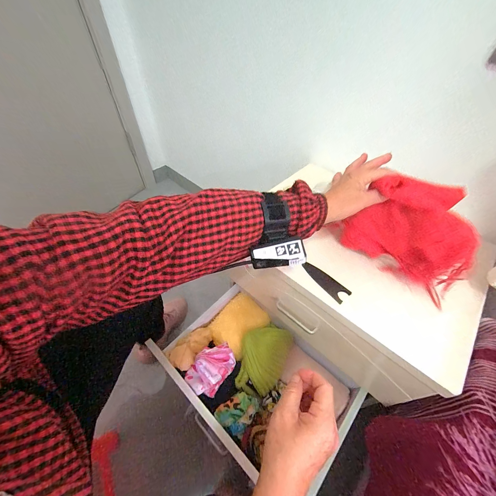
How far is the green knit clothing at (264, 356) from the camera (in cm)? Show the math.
Edges: (274, 325), (248, 393)
Physical span ≈ 18.2 cm
Span in the image = √((274 − 248)² + (393 − 325)²) = 73 px
Focal length ≈ 230 px
Depth = focal length × physical span ÷ span in the image = 230 × 18.2 ÷ 73 = 57.3 cm
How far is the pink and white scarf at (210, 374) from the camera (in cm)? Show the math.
Edges: (227, 345), (193, 391)
Physical span ≈ 12.9 cm
Span in the image = √((227 − 193)² + (391 − 345)²) = 57 px
Depth = focal length × physical span ÷ span in the image = 230 × 12.9 ÷ 57 = 52.1 cm
